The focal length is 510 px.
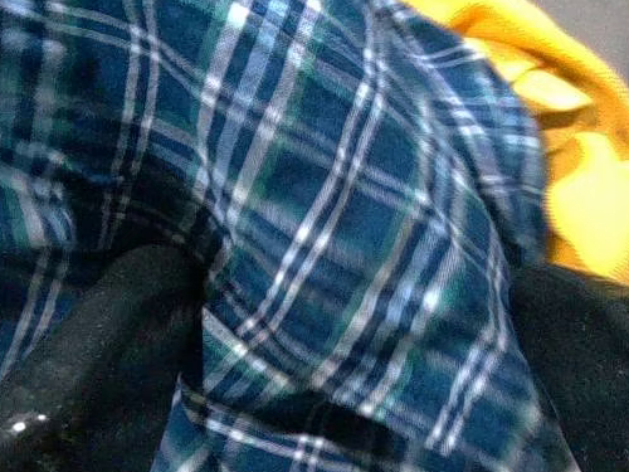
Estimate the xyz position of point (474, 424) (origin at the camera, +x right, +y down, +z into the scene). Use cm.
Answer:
(2.9, 3.4, 9.0)

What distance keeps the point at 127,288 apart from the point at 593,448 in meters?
0.074

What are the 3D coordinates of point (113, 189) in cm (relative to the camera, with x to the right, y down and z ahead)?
(-3.5, -0.8, 9.1)

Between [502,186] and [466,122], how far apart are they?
0.058 ft

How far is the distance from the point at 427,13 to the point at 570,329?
0.109 metres

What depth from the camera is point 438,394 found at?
89 mm

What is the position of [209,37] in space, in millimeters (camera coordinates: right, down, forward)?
(-17, -32, 84)

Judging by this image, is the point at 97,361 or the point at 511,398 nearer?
the point at 97,361

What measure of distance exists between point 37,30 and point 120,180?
2.6cm

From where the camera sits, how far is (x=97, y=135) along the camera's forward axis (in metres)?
0.088

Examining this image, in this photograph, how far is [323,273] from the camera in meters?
0.086

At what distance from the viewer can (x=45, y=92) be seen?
0.268 feet

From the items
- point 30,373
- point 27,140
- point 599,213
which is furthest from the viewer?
point 599,213

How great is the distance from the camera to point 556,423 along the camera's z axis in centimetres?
9.3

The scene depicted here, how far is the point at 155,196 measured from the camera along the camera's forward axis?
9.2 centimetres

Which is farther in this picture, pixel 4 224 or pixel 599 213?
pixel 599 213

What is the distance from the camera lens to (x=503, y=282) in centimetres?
10.1

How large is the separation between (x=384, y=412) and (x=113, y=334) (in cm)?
4.7

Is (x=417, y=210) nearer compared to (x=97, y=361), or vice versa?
(x=97, y=361)

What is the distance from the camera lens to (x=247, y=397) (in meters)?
0.090

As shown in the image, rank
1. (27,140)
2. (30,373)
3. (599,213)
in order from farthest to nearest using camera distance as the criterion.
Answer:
(599,213), (27,140), (30,373)

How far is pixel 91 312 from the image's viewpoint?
0.070m
